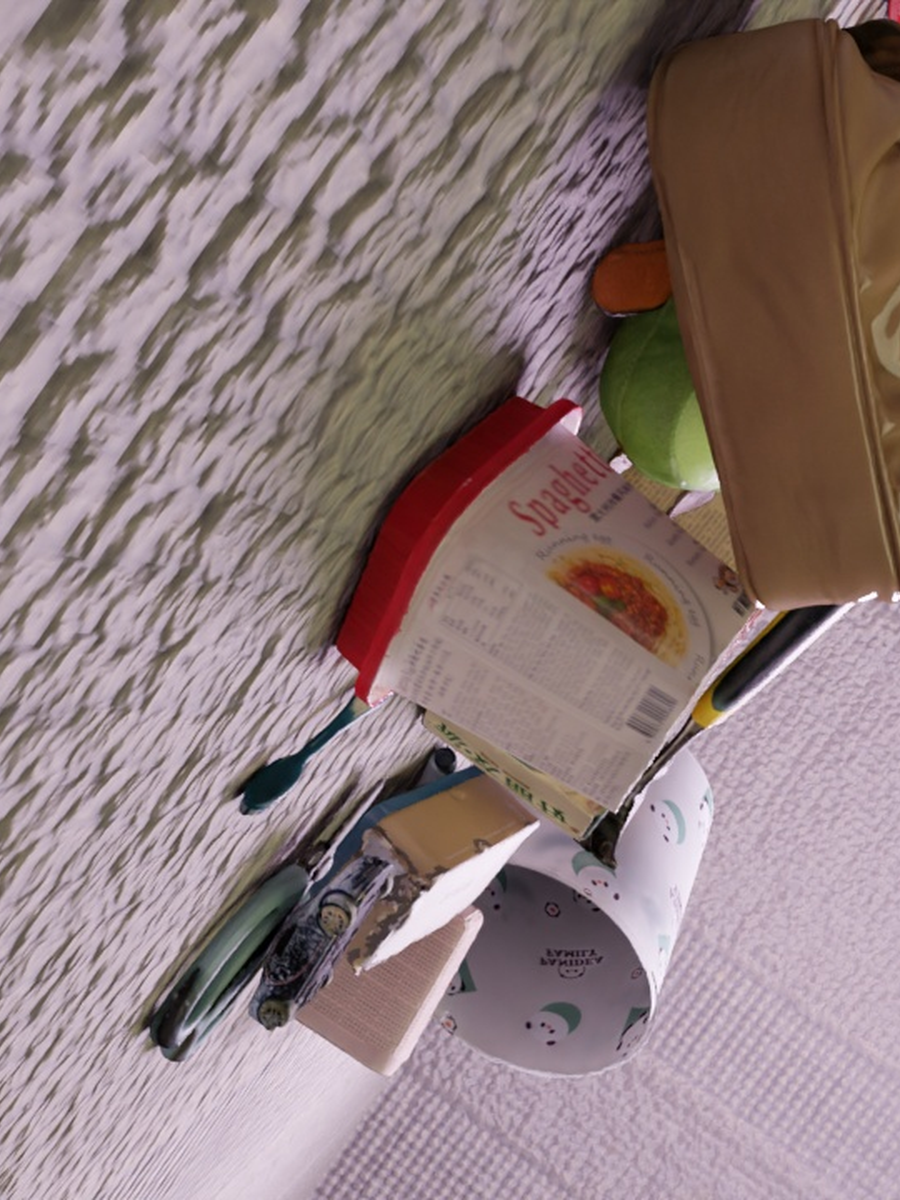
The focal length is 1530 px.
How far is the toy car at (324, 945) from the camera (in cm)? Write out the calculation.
Opposite edges: (373, 855), (260, 1025)
Real size ≈ 10.0 cm
Size in pixels = √((373 − 260)² + (1025 − 855)²) = 204 px
Depth = focal length × real size ÷ size in pixels = 1530 × 10.0 ÷ 204 = 75.0 cm
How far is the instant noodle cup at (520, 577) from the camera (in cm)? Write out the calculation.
Opposite edges: (576, 405), (369, 700)
Real size ≈ 13.7 cm
Size in pixels = √((576 − 369)² + (700 − 405)²) = 360 px
Depth = focal length × real size ÷ size in pixels = 1530 × 13.7 ÷ 360 = 58.2 cm
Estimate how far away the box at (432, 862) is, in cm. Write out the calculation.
Opposite edges: (351, 945), (543, 822)
Real size ≈ 13.5 cm
Size in pixels = √((543 − 351)² + (945 − 822)²) = 228 px
Depth = focal length × real size ÷ size in pixels = 1530 × 13.5 ÷ 228 = 90.6 cm
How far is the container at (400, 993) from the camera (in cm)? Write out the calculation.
Opposite edges: (476, 908), (371, 1071)
Real size ≈ 12.9 cm
Size in pixels = √((476 − 371)² + (1071 − 908)²) = 194 px
Depth = focal length × real size ÷ size in pixels = 1530 × 12.9 ÷ 194 = 101.7 cm
